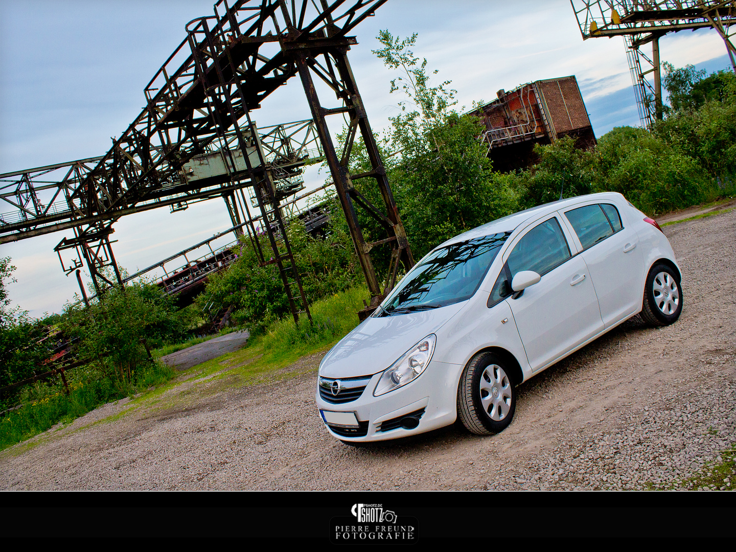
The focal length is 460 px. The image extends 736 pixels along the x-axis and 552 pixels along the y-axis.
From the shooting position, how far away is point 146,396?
36.0ft

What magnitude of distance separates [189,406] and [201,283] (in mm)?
20293

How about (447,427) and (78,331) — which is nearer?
(447,427)

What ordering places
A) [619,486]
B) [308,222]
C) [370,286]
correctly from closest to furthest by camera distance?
1. [619,486]
2. [370,286]
3. [308,222]

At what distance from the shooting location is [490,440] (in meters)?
3.67

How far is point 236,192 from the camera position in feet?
73.8

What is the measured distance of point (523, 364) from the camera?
13.0ft

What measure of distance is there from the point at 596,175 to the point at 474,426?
13.2m

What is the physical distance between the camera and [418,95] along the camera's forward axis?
10.4 metres

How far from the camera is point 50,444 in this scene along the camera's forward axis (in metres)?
8.34

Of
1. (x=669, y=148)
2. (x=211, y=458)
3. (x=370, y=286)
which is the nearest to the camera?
(x=211, y=458)

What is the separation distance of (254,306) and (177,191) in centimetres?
923

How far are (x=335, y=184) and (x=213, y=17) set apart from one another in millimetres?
5423

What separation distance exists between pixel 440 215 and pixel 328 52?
13.8ft

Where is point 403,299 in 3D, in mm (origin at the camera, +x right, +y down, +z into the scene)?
(375, 251, 4898)

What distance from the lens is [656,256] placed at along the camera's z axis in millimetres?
5000

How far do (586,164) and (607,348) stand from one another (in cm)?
1193

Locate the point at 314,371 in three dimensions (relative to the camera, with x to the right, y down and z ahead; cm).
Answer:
(-94, 169, 817)

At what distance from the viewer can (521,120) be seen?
1613 inches

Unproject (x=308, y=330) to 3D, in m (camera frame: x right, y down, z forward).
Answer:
(-1.41, 1.30, 11.08)

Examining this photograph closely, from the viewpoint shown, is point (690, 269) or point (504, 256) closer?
point (504, 256)

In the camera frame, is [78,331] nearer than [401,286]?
No

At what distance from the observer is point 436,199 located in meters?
10.6
